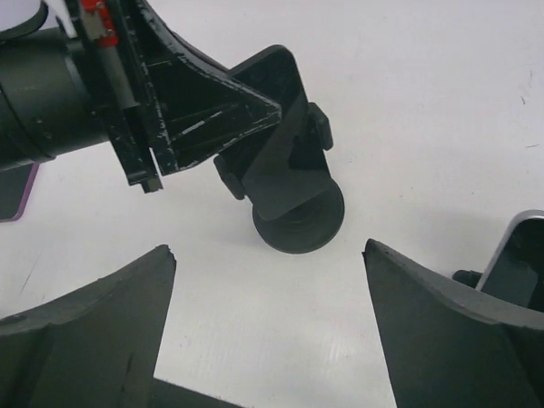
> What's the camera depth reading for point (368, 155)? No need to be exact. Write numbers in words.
Forty-six centimetres
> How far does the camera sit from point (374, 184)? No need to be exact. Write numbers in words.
Forty-four centimetres
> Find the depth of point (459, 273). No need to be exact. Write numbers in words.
Thirty-six centimetres
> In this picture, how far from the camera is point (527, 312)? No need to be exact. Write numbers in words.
Eight centimetres
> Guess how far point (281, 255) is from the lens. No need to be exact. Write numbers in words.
Forty-two centimetres
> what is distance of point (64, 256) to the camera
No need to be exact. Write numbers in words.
Forty-nine centimetres
